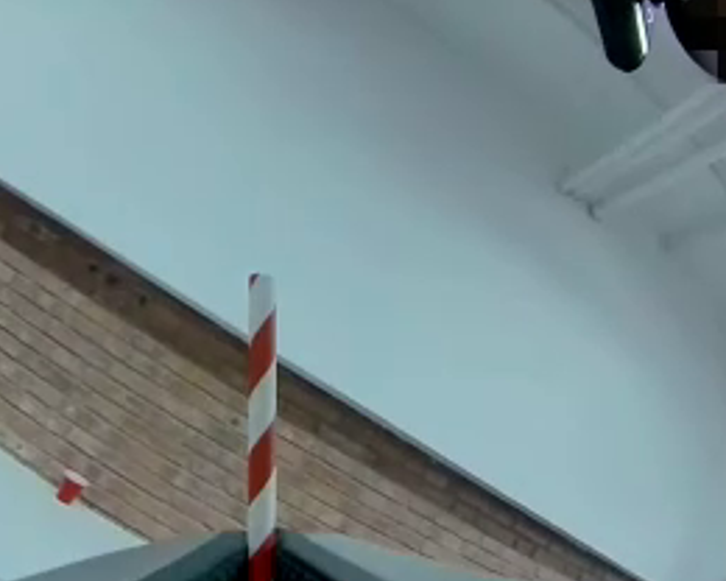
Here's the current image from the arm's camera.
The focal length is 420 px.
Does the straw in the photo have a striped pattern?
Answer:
Yes, the straw has stripes spiralling along it.
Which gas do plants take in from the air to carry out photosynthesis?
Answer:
Plants take in carbon dioxide for photosynthesis.
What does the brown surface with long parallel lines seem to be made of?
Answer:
Wooden planks
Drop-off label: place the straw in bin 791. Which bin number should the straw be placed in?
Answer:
The straw should be placed in bin 791.
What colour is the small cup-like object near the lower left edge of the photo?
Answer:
Red with some white
In three-dimensional space, how far apart are point (216,420) and the red-and-white striped straw at (263,453) in m?
Answer:
about 1.28 m
